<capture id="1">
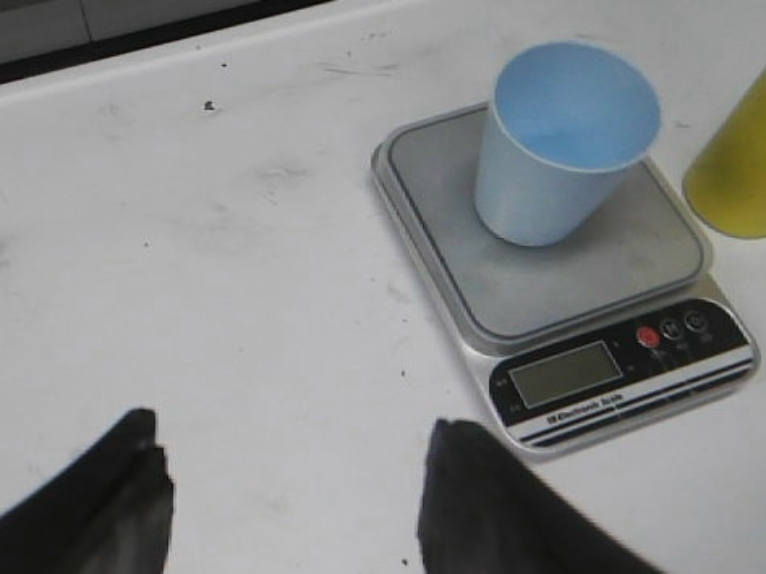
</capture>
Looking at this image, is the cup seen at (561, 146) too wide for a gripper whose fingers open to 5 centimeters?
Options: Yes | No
Yes
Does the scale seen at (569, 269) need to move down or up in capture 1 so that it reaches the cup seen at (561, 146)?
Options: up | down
up
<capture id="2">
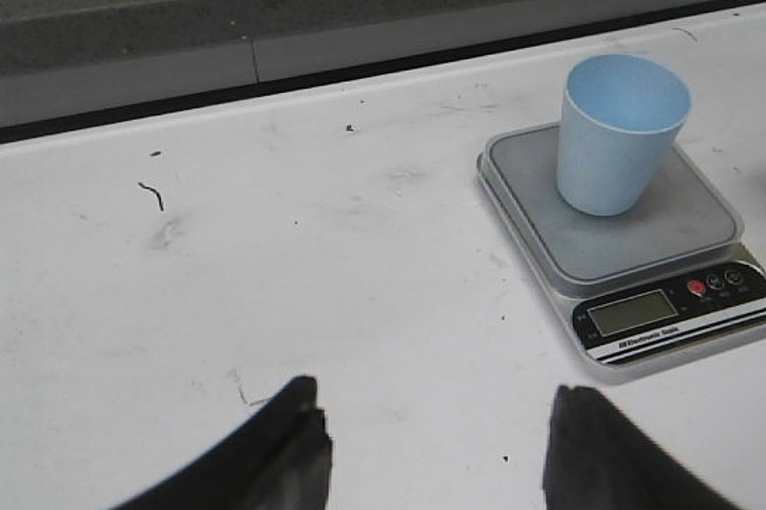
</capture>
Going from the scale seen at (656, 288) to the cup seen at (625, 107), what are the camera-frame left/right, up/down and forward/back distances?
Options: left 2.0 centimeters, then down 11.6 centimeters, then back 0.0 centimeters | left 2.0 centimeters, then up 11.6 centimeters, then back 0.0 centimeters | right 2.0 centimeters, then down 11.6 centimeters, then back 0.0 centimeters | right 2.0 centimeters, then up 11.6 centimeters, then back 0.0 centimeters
left 2.0 centimeters, then up 11.6 centimeters, then back 0.0 centimeters
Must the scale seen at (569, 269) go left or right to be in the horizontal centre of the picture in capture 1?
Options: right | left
left
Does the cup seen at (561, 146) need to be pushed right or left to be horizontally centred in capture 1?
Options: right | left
left
